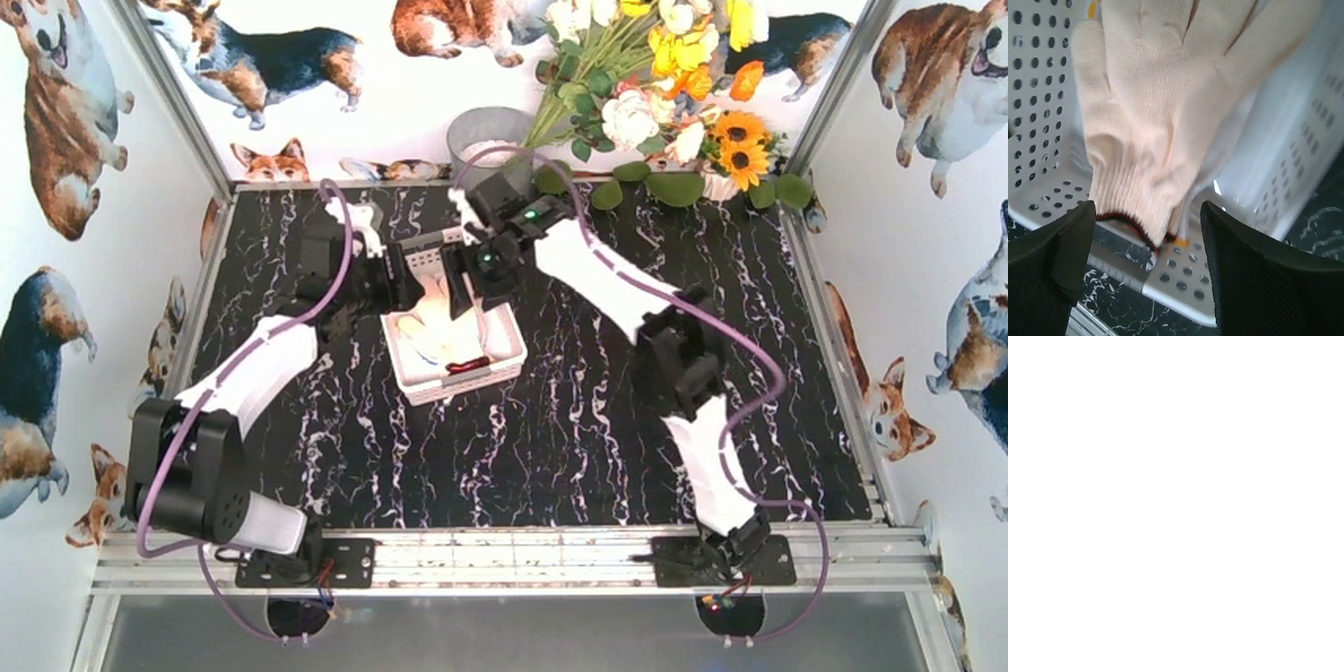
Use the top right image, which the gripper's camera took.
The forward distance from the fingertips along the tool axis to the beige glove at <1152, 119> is 3 inches.
